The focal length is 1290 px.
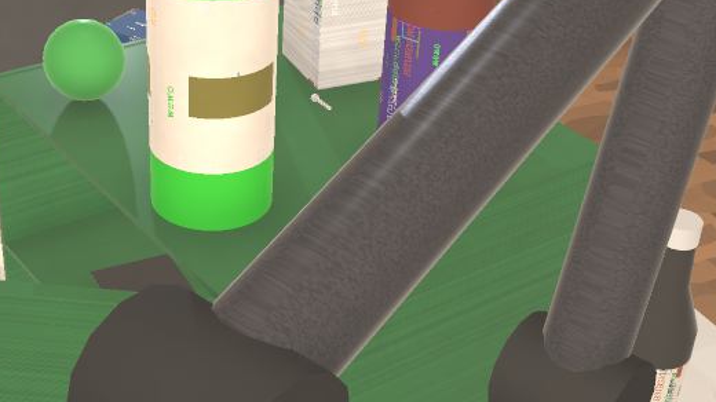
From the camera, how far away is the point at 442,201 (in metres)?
0.523

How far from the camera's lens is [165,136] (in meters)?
0.755

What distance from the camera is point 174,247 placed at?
762mm

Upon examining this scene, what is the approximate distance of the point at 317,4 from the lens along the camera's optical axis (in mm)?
918

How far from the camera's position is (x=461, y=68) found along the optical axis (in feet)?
1.817

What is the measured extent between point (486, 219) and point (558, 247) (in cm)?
9.0

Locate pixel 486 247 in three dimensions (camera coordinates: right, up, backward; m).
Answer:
(0.085, -0.031, -0.853)

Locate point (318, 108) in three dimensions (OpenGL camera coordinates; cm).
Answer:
(-2.8, 6.7, -92.3)

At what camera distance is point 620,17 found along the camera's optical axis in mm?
589

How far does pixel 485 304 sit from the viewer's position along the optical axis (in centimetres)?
88.3

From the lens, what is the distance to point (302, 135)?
88.7cm
